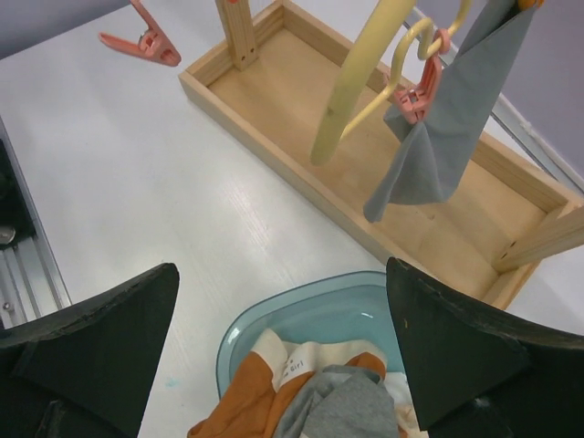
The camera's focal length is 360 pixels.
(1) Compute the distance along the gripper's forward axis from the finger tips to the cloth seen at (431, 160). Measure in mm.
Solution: Around 151mm
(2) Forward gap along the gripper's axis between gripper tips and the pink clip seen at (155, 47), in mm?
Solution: Around 145mm
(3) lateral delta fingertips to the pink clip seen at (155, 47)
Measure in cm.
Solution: Left 8.0cm
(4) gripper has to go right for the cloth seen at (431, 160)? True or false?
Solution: True
